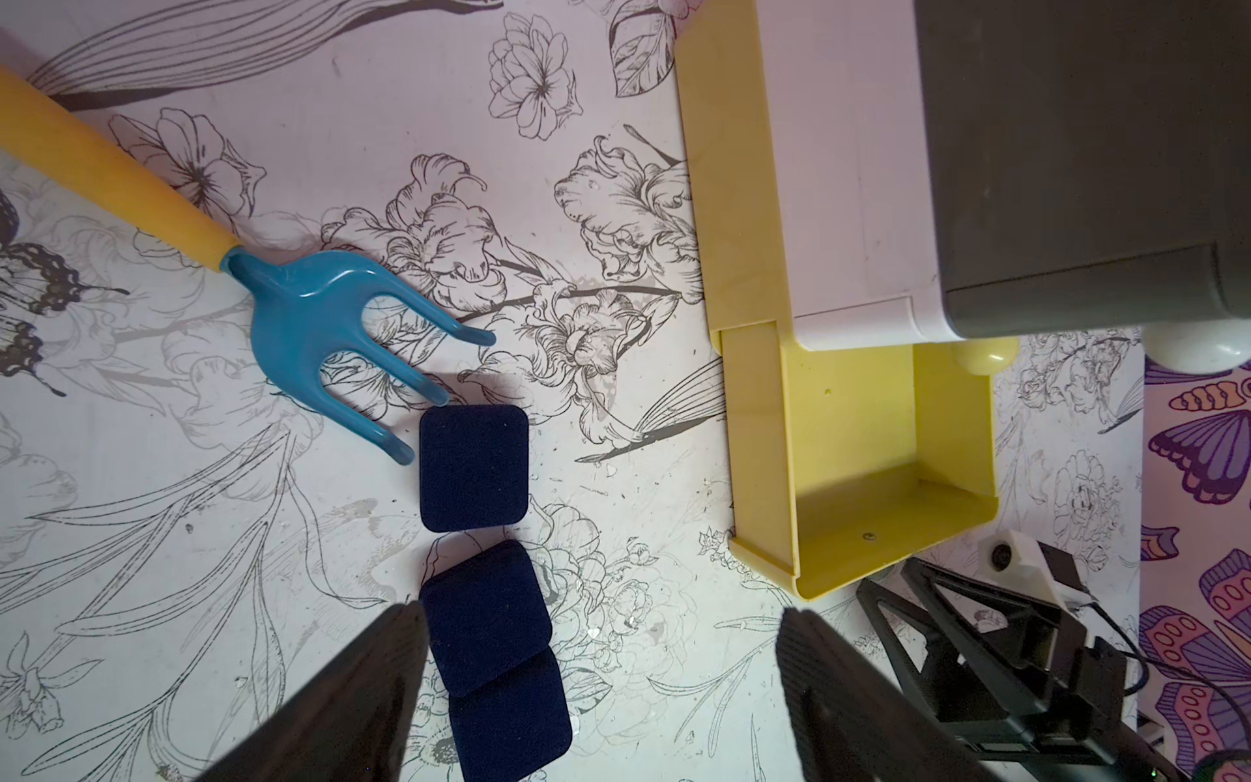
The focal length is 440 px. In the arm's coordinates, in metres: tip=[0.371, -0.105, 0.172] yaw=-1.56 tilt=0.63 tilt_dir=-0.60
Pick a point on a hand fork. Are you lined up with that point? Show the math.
Hand fork: pixel (315, 294)
Spot straight below the gripper: (501, 497)
Gap right in the picture ≈ -0.085 m
Gap up in the picture ≈ 0.093 m
Picture right, in the arm's axes = (cos(yaw), sin(yaw)) = (cos(-1.56), sin(-1.56)) = (0.011, -1.000)
Picture up, in the arm's axes = (-sin(yaw), cos(yaw)) = (1.000, 0.011)
Move = gap right × picture right + gap up × picture up = -0.085 × (0.011, -1.000) + 0.093 × (1.000, 0.011) = (0.092, 0.086) m
New position = tip + move = (0.371, -0.105) + (0.092, 0.086) = (0.463, -0.019) m
Distance to move = √(0.092² + 0.086²) = 0.126 m
Lined up (within 0.02 m)? 0.126 ≥ 0.02, so no
